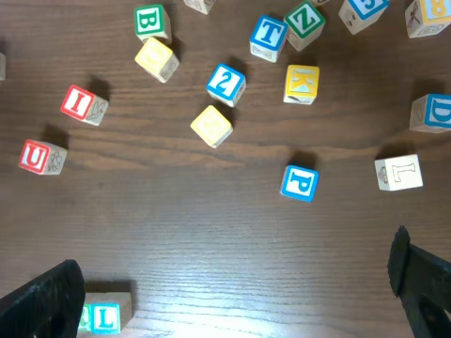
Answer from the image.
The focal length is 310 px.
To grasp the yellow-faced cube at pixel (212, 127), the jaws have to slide left.
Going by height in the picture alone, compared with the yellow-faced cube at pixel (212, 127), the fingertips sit lower.
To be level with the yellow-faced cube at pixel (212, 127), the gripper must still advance 9 in.
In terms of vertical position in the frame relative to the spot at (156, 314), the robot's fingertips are further up.
